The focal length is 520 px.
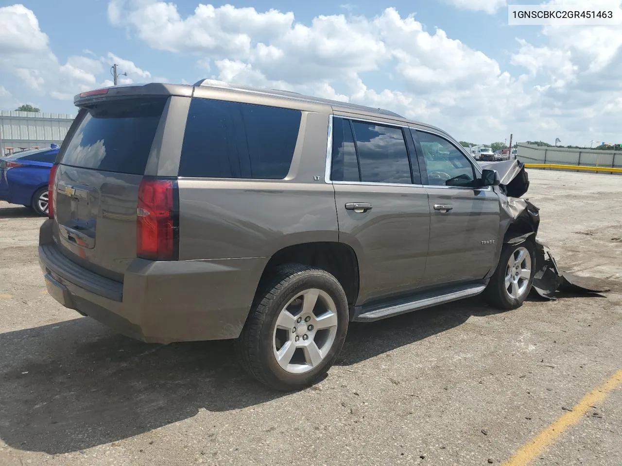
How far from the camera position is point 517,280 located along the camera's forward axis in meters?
5.85

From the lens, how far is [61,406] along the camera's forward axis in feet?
10.7

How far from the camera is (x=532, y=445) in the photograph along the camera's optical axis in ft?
9.95

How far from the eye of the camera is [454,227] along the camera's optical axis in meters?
4.70

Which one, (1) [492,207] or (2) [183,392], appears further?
(1) [492,207]

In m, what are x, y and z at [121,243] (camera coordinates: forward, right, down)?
(3.07, -1.12, 0.06)

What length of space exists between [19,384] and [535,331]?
439cm

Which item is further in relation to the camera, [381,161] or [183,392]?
[381,161]

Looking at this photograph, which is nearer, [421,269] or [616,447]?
[616,447]

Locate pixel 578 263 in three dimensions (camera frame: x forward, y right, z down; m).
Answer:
(8.43, 4.31, 0.50)

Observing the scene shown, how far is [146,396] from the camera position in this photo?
11.2 feet

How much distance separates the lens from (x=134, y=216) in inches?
117

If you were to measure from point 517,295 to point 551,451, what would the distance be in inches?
118

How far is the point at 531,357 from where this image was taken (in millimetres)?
4359

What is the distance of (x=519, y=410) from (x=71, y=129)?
3861mm

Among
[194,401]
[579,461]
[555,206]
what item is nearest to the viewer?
[579,461]

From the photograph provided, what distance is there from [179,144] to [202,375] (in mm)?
1706

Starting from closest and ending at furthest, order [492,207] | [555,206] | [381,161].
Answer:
[381,161], [492,207], [555,206]

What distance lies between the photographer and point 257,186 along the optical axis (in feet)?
10.7

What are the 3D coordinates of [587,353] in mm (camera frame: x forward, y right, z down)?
(4484, 2372, 1033)

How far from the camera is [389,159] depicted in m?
4.29

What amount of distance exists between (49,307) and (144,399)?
2311 millimetres

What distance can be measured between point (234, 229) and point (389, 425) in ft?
5.00
